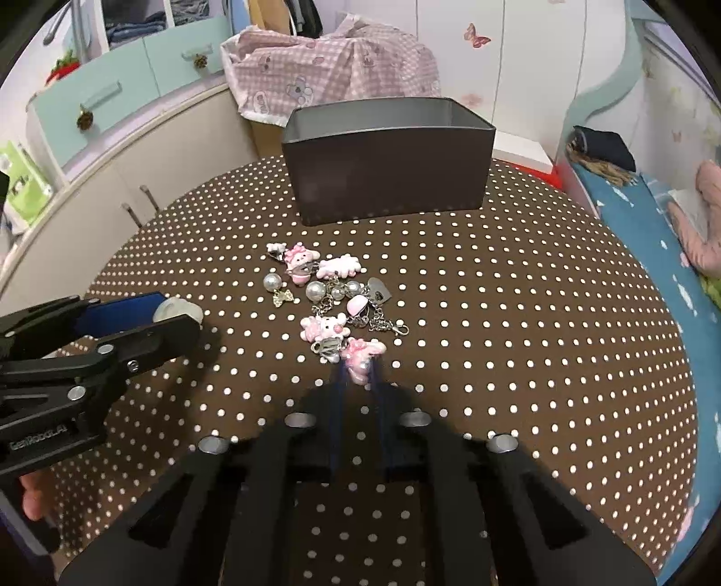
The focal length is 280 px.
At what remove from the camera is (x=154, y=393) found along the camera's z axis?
0.13 meters

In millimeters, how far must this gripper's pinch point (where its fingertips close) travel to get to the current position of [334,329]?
27

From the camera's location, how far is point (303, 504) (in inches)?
3.75

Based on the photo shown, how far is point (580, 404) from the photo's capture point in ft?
0.34

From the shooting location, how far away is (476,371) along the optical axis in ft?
0.41

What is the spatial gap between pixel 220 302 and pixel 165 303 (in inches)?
1.50

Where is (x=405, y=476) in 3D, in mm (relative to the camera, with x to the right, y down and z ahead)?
(14, 50, 67)

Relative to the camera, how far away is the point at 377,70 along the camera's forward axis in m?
0.58

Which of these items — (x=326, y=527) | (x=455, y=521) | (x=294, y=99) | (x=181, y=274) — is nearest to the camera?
(x=455, y=521)

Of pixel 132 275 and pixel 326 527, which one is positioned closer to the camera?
pixel 326 527

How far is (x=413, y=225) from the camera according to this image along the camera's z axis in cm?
19.0

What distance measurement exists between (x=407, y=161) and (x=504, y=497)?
17.9 cm

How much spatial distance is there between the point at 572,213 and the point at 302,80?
0.74 meters

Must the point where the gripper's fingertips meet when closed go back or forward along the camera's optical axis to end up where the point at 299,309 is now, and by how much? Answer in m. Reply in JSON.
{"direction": "forward", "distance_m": 0.027}

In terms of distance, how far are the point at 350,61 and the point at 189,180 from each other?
563mm

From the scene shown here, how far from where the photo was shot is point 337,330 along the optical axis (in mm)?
140

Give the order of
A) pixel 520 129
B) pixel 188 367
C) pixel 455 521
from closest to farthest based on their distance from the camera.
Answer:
pixel 455 521, pixel 188 367, pixel 520 129

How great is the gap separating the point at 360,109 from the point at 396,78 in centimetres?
71.6

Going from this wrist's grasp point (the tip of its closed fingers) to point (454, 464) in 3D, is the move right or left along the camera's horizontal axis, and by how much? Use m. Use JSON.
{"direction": "right", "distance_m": 0.024}

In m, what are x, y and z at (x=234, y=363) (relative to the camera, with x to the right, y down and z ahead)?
(-0.066, 0.034, 0.139)

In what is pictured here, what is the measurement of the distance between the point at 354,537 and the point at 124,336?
0.12 m

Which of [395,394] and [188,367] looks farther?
[188,367]

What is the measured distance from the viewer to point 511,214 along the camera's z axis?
0.629ft

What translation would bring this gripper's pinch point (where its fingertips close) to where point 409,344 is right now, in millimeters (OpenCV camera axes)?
(26, -14, 8)

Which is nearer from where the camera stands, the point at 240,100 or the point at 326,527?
the point at 326,527

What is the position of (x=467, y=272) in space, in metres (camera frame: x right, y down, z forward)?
(0.069, -0.017, 0.161)

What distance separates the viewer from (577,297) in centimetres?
14.2
